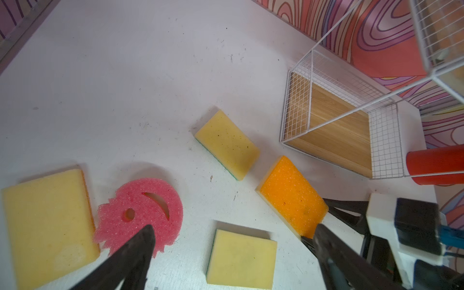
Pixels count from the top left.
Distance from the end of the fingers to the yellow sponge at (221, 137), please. My estimate: 213 millimeters.
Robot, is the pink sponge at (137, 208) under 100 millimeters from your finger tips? No.
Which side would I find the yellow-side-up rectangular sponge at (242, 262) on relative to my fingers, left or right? Easy: right.
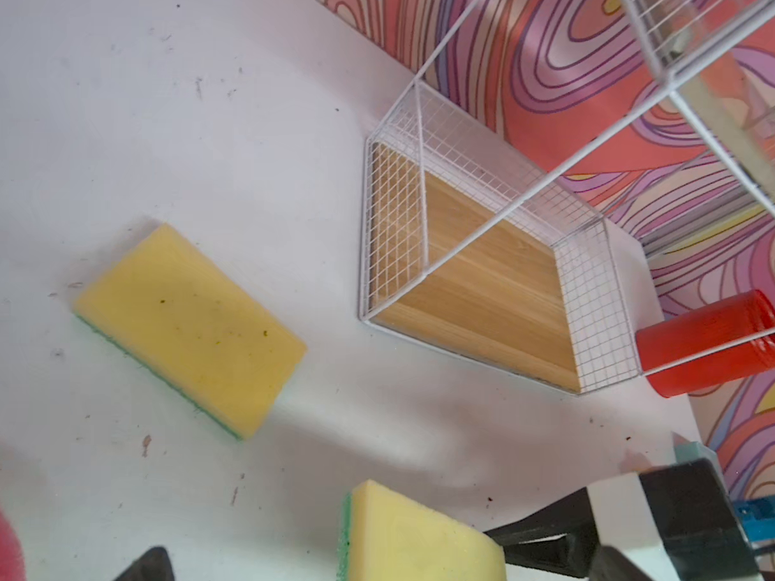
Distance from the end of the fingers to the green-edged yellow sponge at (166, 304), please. My estimate: 204 millimeters.
